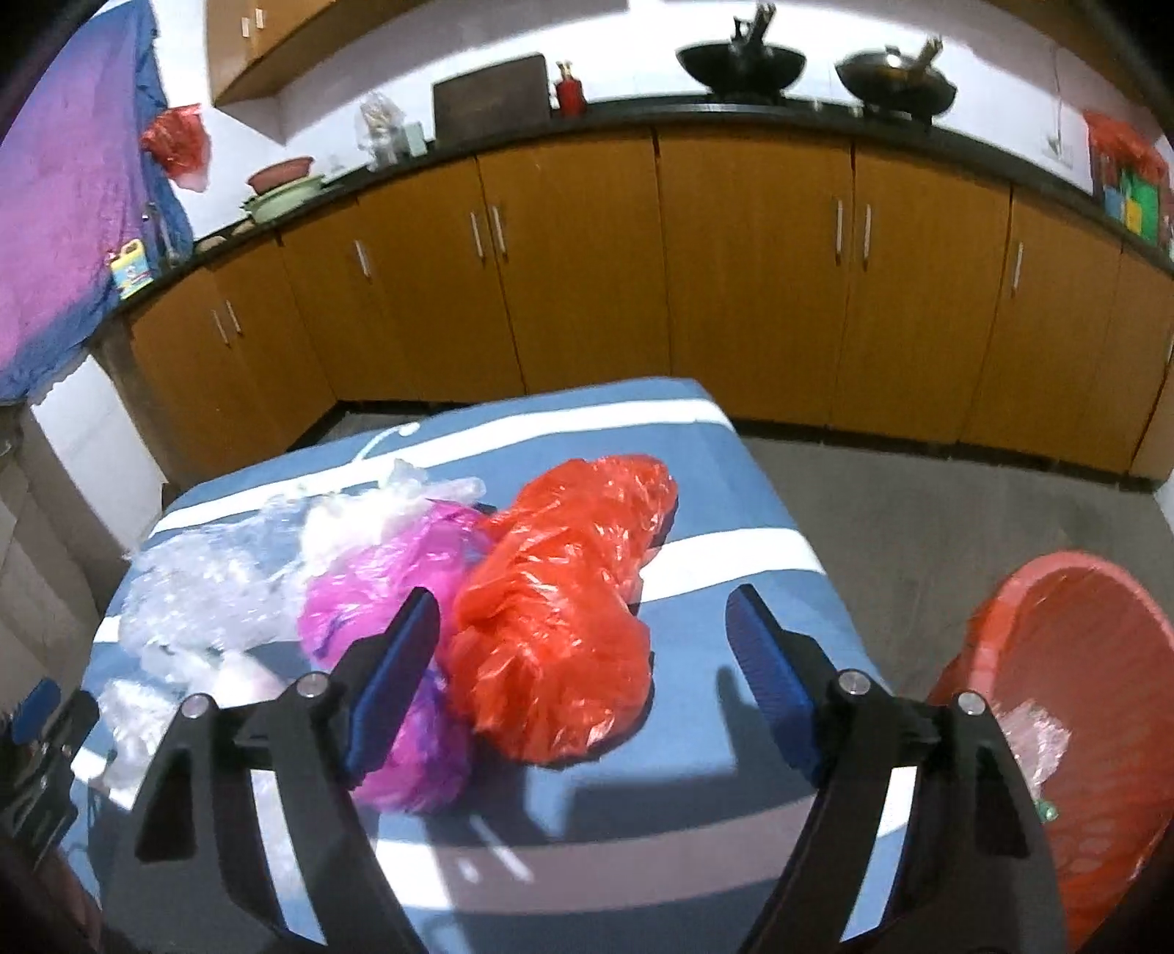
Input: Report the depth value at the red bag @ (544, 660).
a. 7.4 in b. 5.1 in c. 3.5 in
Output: b
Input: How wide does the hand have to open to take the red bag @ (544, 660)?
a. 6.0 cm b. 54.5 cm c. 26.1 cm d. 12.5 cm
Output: a
